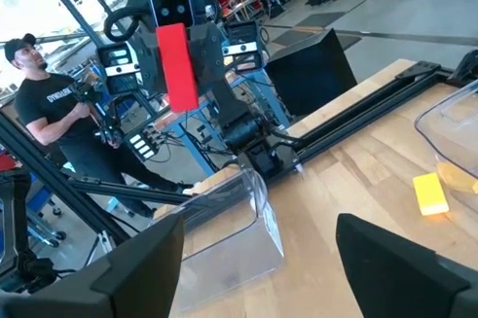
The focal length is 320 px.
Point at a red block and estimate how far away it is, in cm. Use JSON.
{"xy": [177, 66], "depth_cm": 29.2}
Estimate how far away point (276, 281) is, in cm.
44.8
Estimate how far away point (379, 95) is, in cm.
64.7
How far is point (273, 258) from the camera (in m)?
0.46
